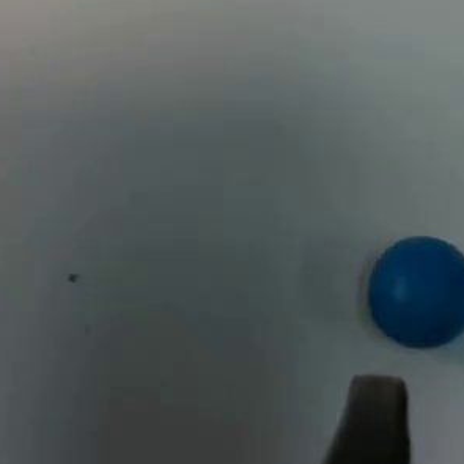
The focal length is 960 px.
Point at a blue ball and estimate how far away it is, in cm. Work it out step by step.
Location: (423, 293)
Opposite edges: (422, 236), (422, 346)
Size in pixels = 346 − 236 = 110 px
True size ≈ 4.2 cm
Depth = focal length × true size ÷ size in pixels = 960 × 4.2 ÷ 110 = 36.7 cm
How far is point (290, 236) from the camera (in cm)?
40.5
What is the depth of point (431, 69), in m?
0.43
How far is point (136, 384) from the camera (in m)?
0.38
